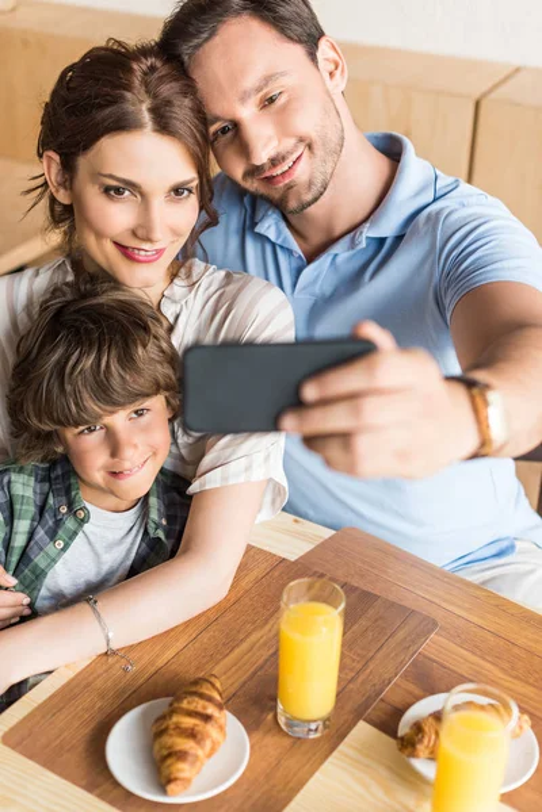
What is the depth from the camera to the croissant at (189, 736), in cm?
110.4
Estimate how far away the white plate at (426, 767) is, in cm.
112.7
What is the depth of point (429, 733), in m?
1.118
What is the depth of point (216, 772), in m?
1.119
